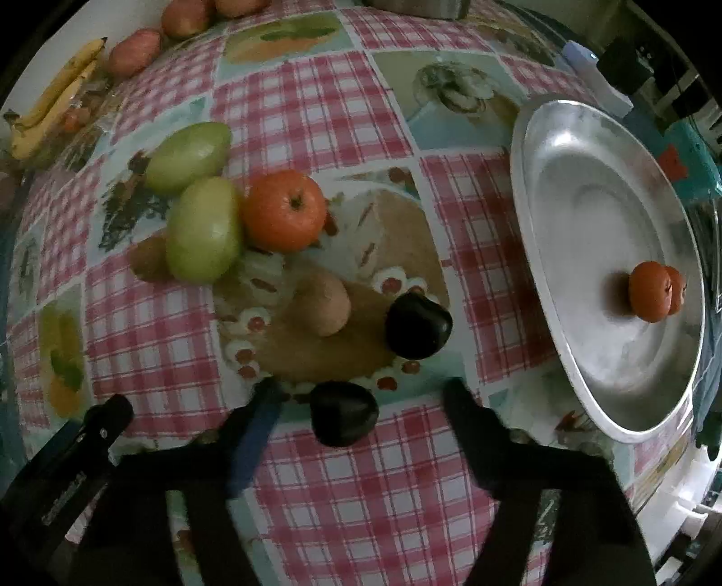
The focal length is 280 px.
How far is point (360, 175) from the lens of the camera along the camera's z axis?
0.13m

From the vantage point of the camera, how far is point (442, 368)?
122 mm

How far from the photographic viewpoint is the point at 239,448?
69 millimetres

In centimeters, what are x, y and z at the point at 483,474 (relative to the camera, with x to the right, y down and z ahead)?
(3.5, 4.7, 6.3)

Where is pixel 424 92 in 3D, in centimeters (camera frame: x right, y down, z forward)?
(4.4, -14.7, 14.0)

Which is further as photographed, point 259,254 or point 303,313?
point 259,254

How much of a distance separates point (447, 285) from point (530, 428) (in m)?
0.09

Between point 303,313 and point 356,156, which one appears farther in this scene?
point 356,156

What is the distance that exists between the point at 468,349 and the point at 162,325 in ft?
0.53

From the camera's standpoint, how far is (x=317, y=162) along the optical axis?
13.4 centimetres

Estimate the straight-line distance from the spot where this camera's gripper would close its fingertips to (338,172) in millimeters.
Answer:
110

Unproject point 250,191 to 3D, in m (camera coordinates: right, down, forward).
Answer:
(-0.047, -0.051, 0.105)

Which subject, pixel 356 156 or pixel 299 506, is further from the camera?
pixel 356 156

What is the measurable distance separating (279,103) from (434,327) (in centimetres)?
17.0

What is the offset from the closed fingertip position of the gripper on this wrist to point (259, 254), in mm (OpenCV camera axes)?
(-51, -64, 0)

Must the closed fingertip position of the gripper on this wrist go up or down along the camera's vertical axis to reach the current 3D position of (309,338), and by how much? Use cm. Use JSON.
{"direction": "up", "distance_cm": 2.3}

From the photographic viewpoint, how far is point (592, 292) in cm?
12.4

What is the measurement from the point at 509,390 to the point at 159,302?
19.4 cm

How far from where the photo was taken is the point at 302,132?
13.7 centimetres

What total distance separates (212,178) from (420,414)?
0.14 meters

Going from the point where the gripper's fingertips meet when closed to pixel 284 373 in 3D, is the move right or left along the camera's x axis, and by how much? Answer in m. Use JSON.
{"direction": "left", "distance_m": 0.036}

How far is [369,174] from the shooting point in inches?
5.24

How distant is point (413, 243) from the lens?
129 millimetres

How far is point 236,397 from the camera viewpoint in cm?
12.2

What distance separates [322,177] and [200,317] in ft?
0.32
